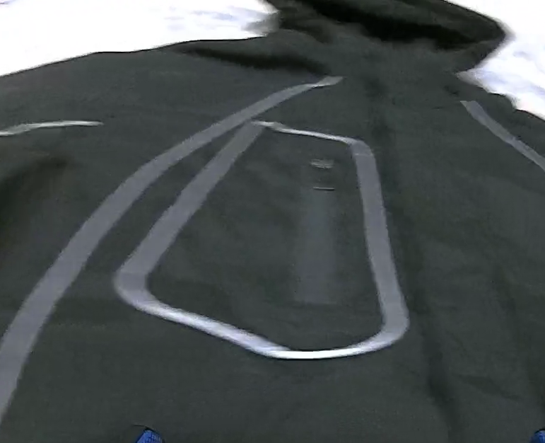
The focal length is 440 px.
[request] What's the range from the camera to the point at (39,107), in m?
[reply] 0.253 m
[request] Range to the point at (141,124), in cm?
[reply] 24.3 cm
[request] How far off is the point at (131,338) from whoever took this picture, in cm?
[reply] 14.9 cm
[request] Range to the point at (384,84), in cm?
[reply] 34.4 cm
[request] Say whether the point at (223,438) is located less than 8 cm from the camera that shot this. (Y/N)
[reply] N
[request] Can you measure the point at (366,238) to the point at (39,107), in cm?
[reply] 22.3 cm
